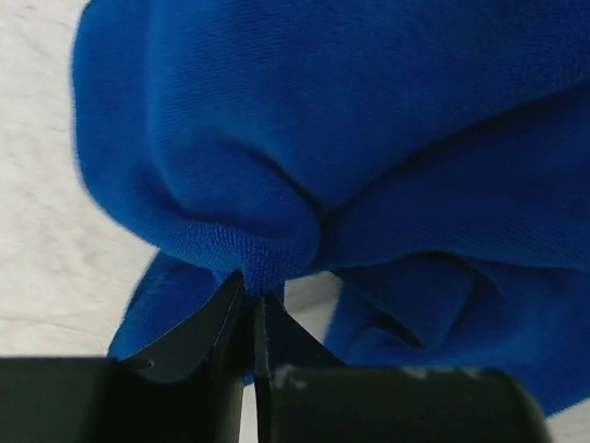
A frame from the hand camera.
**After going 2 inches forward, am I still short of the blue towel seen at (x=399, y=133)?**
no

**Quick one: lateral offset from the jaws to the blue towel seen at (x=399, y=133)?**
About 1.8 inches right, I think.

